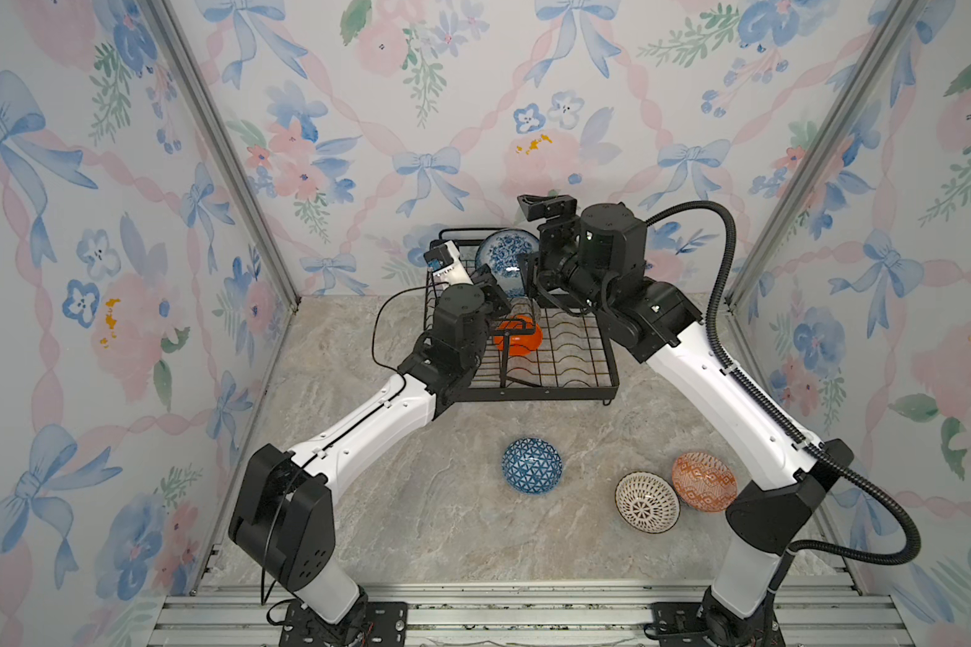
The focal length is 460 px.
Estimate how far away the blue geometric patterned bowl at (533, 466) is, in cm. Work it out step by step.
Real size ≈ 10.9 cm
Endpoints: (533, 438), (533, 495)
Apparent size = 495 − 438 = 57 px
Distance = focal length × real size ÷ apparent size = 460 × 10.9 ÷ 57 = 88.0 cm
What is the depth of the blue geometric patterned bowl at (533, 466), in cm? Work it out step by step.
Real size ≈ 11.8 cm
Endpoints: (503, 466), (563, 466)
Apparent size = 563 − 503 = 60 px
Distance = focal length × real size ÷ apparent size = 460 × 11.8 ÷ 60 = 90.5 cm
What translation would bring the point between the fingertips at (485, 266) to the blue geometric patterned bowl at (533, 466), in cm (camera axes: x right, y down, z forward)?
9.6, 37.4, 14.2
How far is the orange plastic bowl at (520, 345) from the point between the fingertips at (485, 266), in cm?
34.1
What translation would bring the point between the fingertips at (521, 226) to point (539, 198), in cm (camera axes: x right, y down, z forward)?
2.1, -2.4, -5.3
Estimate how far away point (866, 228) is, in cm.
82.4
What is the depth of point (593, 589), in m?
0.819
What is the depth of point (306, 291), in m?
1.254
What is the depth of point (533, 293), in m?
0.666
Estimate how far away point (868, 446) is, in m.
0.825
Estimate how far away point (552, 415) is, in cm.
100.9
